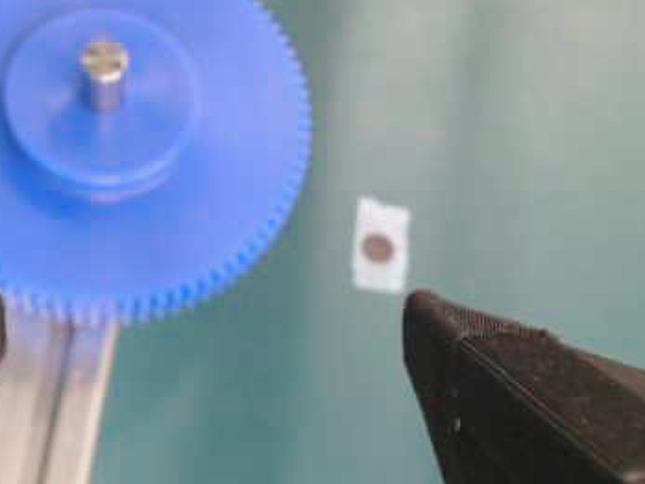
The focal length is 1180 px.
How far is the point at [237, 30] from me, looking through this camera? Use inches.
14.0
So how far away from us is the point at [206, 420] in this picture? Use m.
0.367
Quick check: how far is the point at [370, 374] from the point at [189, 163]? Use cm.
9.8
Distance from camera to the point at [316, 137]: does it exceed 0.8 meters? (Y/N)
N
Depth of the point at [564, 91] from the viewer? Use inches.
17.4
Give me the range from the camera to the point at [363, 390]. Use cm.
38.1
